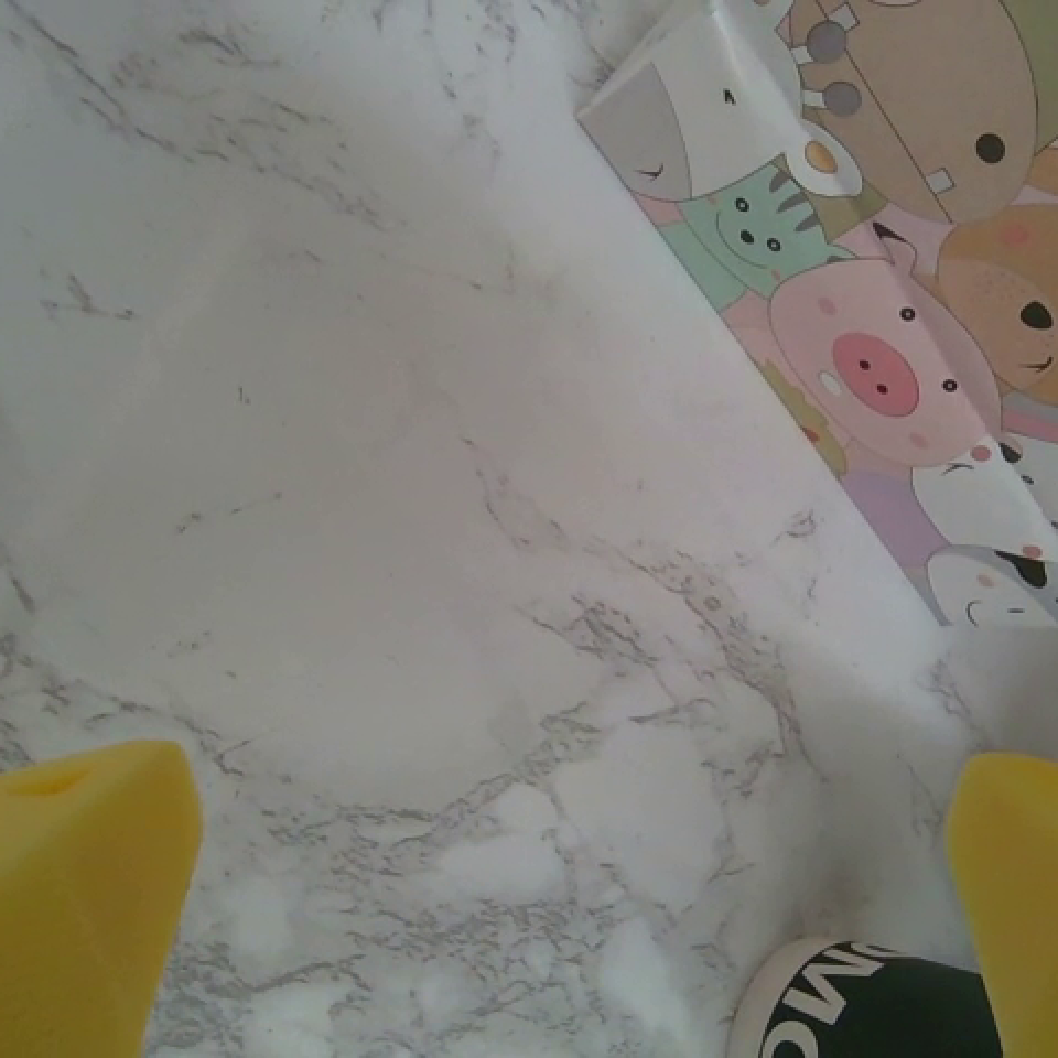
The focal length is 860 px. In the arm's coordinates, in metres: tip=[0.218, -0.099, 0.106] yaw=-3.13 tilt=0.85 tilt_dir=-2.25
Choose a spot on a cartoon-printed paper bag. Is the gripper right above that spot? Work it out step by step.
Cartoon-printed paper bag: pixel (973, 230)
Where the gripper would land: (292, 713)
Offset right in the image ~ 0.115 m
Offset up in the image ~ 0.104 m
Image right, in the arm's axes = (cos(yaw), sin(yaw)) = (cos(-3.13), sin(-3.13)) = (-1.000, -0.012)
Image up, in the arm's axes = (-sin(yaw), cos(yaw)) = (0.012, -1.000)
Move = offset right * image right + offset up * image up = 0.115 * (-1.000, -0.012) + 0.104 * (0.012, -1.000) = (-0.114, -0.105) m
Target = tip + move = (0.218, -0.099) + (-0.114, -0.105) = (0.104, -0.204) m
Length of the move = sqrt((-0.114)**2 + (-0.105)**2) = 0.155 m
Lined up (within 0.02 m)? 0.155 >= 0.02, so no
